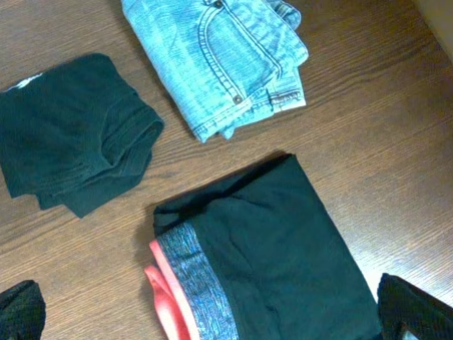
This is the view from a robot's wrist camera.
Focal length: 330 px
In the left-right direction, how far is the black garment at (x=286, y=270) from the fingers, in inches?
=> right by 3.5
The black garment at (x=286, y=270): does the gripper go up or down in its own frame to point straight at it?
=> down
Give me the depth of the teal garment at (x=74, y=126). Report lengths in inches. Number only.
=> 13.3
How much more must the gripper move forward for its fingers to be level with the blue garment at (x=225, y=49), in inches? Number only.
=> 12.0
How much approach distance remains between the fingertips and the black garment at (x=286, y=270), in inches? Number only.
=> 7.6
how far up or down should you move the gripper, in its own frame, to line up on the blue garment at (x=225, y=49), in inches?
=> up by 2.1
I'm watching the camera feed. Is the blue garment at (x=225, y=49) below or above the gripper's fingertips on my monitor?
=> above
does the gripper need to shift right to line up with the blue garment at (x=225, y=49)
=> yes
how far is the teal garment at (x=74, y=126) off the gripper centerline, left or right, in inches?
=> left by 5.1
